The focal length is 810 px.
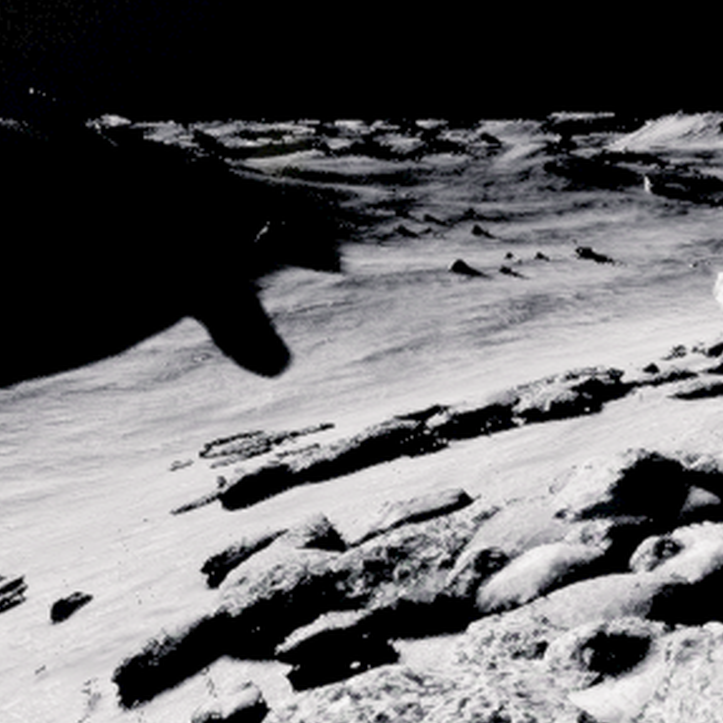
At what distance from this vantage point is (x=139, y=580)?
11428 mm

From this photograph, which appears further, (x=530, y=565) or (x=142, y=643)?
(x=142, y=643)

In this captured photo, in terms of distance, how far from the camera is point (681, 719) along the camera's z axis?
361cm

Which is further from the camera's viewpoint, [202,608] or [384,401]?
[384,401]

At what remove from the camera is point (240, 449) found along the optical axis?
27392 millimetres

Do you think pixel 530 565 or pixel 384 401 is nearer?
pixel 530 565

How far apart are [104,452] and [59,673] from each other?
82.3 feet

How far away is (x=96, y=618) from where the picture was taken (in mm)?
10405

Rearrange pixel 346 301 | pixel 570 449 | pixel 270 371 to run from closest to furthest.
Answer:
pixel 570 449 → pixel 270 371 → pixel 346 301

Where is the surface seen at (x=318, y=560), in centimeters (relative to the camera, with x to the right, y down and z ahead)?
(-40, 194, 813)

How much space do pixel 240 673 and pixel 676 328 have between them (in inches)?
1407

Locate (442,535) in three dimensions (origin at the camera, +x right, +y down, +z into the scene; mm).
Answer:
(743, 1547, 7340)

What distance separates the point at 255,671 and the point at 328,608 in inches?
42.7

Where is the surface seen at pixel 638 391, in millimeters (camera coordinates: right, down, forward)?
(5063, 534, 14442)

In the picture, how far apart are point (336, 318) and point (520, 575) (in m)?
48.8

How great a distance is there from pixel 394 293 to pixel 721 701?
186 ft

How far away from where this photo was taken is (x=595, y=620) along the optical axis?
505cm

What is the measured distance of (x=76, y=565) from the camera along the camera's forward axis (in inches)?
580

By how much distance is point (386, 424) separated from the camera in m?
16.5

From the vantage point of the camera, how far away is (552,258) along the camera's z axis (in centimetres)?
7792

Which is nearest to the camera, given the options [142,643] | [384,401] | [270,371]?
[142,643]

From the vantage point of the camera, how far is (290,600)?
7.78 m

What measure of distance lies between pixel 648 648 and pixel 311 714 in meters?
1.89
